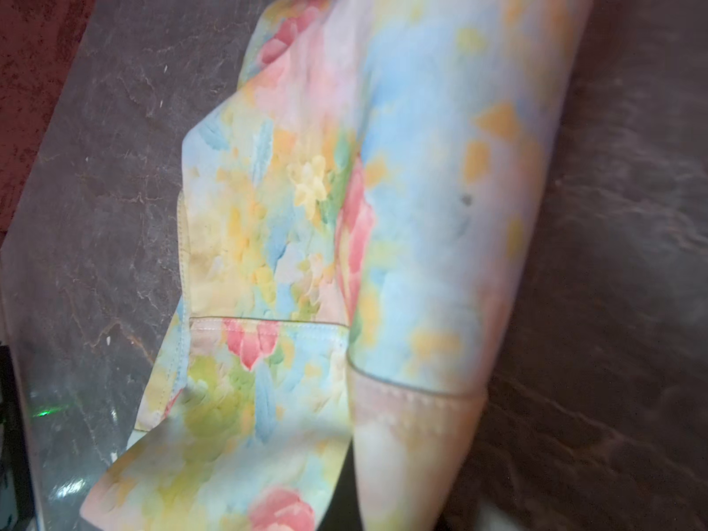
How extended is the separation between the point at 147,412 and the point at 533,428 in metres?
0.211

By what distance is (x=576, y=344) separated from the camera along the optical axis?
88 mm

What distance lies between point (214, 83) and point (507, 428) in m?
0.256

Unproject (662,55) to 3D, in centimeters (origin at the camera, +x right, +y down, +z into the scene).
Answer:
(9.6, -6.1, 8.3)

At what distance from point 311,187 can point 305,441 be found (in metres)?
0.089

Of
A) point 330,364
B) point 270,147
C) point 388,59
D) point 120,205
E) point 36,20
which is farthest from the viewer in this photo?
point 36,20

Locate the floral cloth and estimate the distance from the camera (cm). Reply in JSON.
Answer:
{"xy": [325, 231], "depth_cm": 11.6}

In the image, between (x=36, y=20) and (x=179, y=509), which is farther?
(x=36, y=20)

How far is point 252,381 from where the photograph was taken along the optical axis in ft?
0.442

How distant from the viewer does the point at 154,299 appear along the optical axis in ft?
0.737

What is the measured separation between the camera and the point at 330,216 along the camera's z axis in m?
0.114

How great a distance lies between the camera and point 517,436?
0.094 meters

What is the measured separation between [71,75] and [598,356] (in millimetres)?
572

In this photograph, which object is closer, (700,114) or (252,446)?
(700,114)

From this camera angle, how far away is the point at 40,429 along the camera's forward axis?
11.91 inches

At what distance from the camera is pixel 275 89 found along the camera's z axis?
131mm

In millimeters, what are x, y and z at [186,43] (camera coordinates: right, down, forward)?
(-133, -166, 246)

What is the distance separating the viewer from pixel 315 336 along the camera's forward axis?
0.119m
